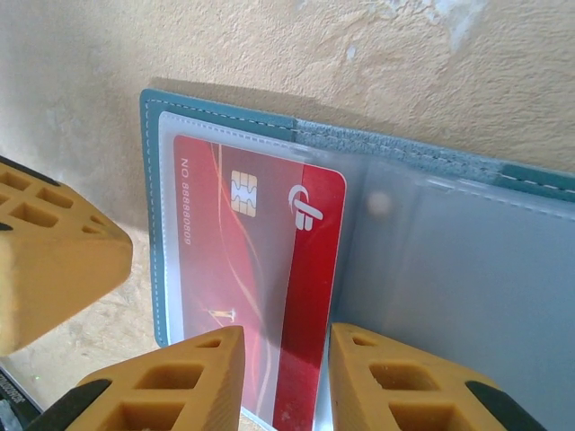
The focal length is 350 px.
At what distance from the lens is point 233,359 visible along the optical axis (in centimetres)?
7.7

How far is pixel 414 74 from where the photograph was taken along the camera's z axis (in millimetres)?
71

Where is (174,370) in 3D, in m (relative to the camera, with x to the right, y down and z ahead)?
(-0.023, 0.032, 0.073)

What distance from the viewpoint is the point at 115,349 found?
184mm

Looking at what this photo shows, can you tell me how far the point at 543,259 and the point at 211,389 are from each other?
65 millimetres

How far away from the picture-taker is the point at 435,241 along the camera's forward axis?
0.075 meters

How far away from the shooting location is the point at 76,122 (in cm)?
14.3

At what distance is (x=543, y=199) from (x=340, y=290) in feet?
0.157

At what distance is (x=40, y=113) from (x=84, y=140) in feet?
0.108

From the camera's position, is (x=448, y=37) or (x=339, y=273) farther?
(x=339, y=273)

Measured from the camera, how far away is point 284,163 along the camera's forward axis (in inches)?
3.35

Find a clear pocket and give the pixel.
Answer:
[180, 135]

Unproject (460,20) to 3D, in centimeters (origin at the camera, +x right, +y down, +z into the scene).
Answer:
(3.2, -3.6, 6.5)

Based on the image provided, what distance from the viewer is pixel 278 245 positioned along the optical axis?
92mm

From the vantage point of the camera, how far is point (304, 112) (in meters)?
0.087

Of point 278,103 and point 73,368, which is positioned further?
point 73,368

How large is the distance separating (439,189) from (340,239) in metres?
0.024

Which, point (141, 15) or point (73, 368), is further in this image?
point (73, 368)
